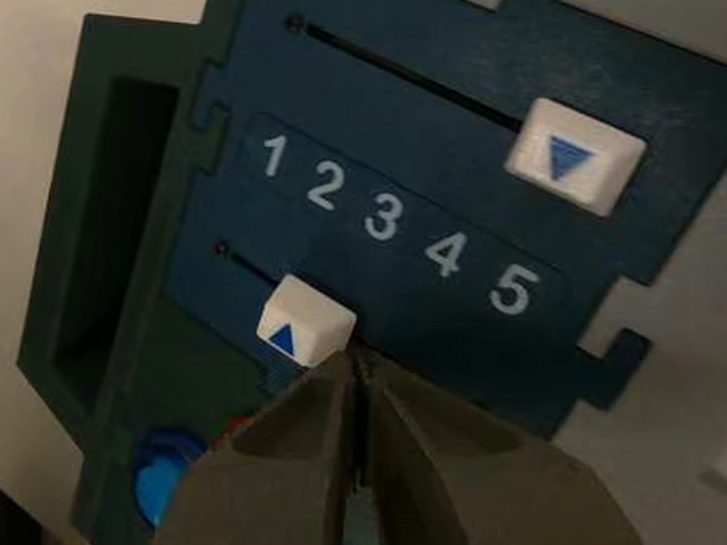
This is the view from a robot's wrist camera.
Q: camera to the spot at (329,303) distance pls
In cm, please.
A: I'd estimate 14.5 centimeters.
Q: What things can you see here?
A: Numbered board, two white sliders, gripper fingers, blue round object, bit of red, green panel
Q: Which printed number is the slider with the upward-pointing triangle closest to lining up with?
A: Around 2
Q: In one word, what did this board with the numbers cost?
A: Unknown
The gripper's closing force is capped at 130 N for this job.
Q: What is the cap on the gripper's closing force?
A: 130 N
